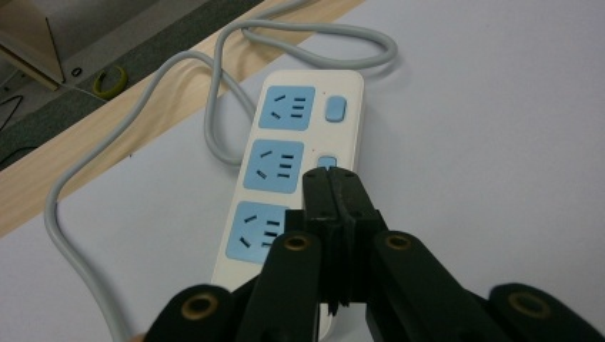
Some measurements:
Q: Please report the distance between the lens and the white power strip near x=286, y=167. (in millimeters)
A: 193 mm.
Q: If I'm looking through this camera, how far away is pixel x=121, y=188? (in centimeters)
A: Estimated at 24.8 cm.
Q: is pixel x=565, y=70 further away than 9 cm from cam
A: yes
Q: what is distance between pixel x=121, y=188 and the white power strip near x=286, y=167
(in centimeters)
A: ~14.7 cm
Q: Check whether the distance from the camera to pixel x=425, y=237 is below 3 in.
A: no
